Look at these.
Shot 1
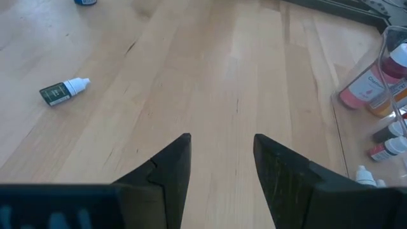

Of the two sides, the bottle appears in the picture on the left.
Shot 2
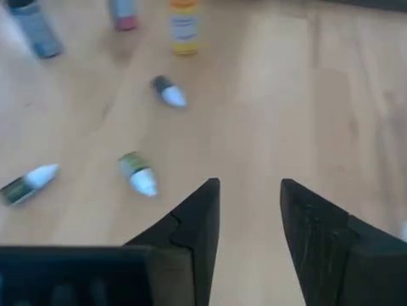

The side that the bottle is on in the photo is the left.
